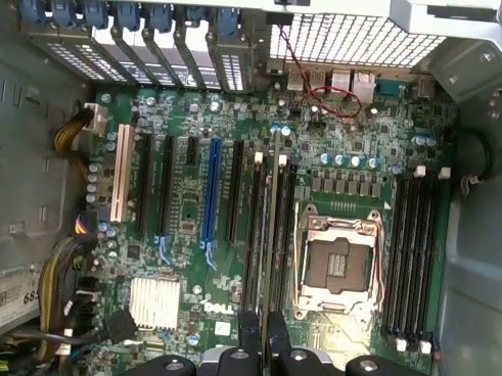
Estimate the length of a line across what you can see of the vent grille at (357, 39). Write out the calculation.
Real size ≈ 9.7 cm
Opposite edges: (288, 36), (437, 44)
Size in the image = √((437 - 288)² + (44 - 36)²) = 149 px
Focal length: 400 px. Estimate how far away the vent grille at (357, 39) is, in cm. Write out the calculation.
Distance from the camera = focal length · real size / size in the image = 400 · 9.7 / 149 = 26.0 cm
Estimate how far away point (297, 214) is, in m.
0.344
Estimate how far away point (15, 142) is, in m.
0.267
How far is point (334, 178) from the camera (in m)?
0.350
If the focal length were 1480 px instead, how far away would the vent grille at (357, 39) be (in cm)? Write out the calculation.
Distance from the camera = focal length · real size / size in the image = 1480 · 9.7 / 149 = 96.3 cm
